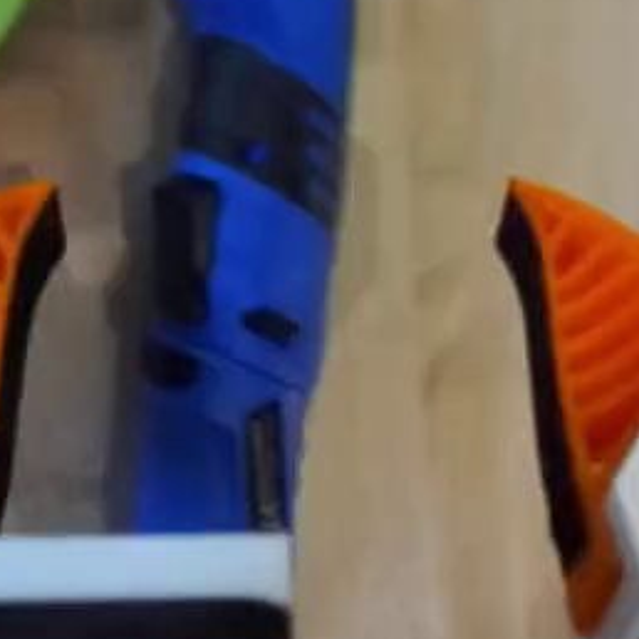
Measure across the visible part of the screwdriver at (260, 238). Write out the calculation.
Actual span ≈ 4.5 cm
Endpoints: (151, 225), (333, 247)
Span in pixels = sqrt((333 - 151)^2 + (247 - 225)^2) = 183 px
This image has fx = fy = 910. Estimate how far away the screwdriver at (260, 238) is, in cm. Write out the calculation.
Depth = focal length * actual span / span in pixels = 910 * 4.5 / 183 = 22.4 cm
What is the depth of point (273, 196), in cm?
21.2
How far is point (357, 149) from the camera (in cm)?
27.6
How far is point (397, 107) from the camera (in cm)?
27.9
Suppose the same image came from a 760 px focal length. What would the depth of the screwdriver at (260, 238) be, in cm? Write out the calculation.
Depth = focal length * actual span / span in pixels = 760 * 4.5 / 183 = 18.7 cm
